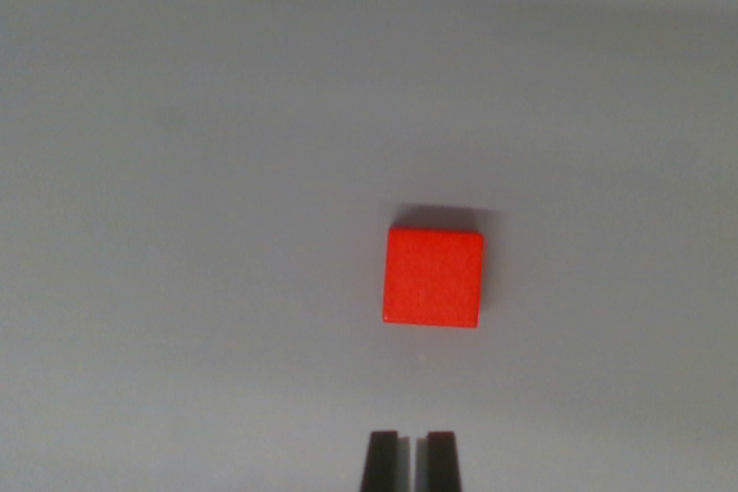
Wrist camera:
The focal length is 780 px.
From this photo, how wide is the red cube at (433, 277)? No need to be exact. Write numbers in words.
four centimetres
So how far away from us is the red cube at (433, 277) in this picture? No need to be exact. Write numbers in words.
thirty-six centimetres
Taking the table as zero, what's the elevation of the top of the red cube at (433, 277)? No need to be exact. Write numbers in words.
two centimetres
